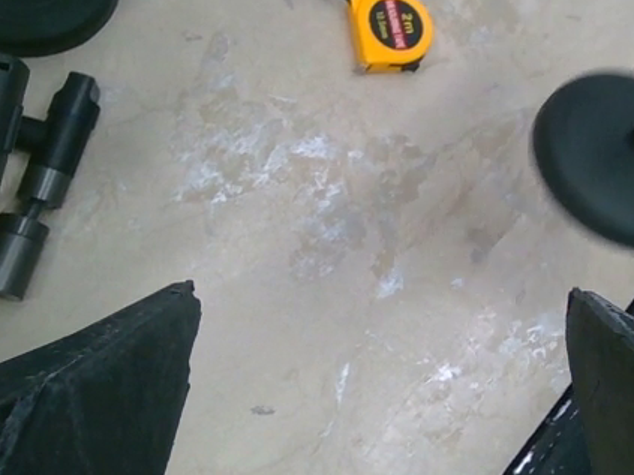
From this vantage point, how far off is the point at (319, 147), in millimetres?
about 429 millimeters
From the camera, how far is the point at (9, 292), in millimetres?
about 350 millimeters
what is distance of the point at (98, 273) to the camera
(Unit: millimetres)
about 387 millimeters
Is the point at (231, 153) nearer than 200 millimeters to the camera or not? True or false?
false
